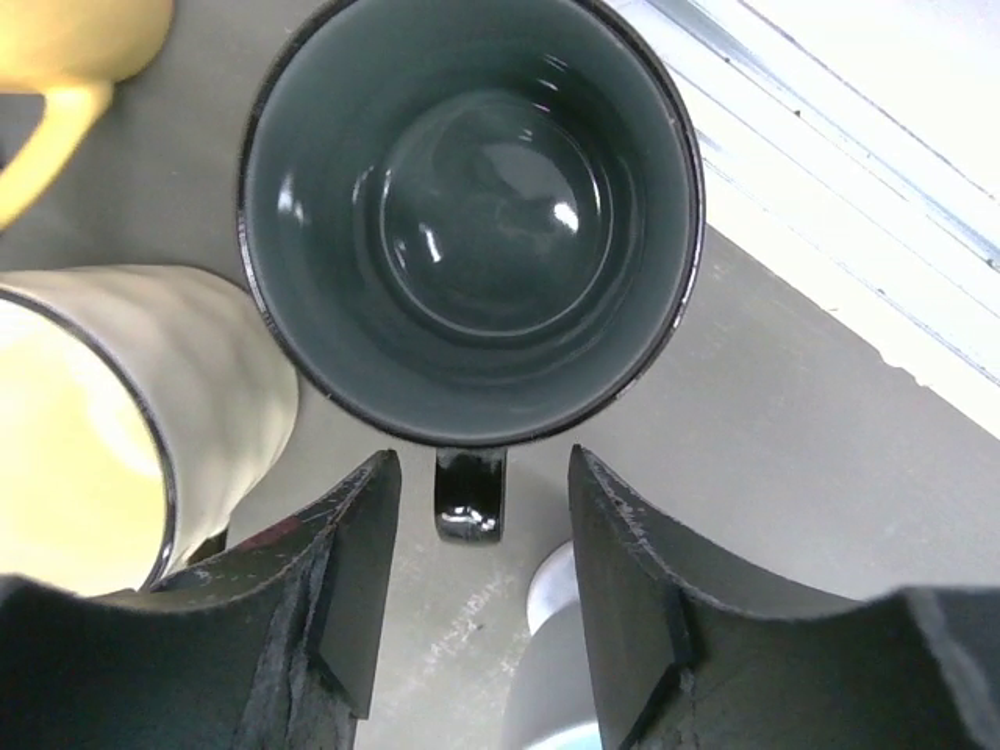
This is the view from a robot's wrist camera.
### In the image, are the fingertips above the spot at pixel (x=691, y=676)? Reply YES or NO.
YES.

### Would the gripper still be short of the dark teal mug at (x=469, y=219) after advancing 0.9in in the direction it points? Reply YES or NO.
YES.

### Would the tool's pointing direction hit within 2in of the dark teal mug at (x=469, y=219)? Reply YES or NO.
YES.

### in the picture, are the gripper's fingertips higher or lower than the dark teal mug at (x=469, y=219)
Lower.

